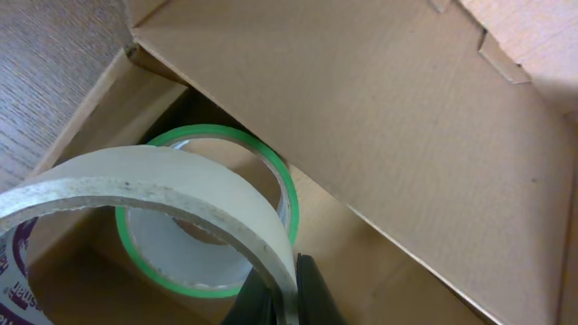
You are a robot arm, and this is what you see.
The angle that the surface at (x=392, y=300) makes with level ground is 1 degree.
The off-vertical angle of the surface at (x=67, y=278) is 4 degrees.
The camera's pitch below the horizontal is 81 degrees.
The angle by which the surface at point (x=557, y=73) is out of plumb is 37 degrees.
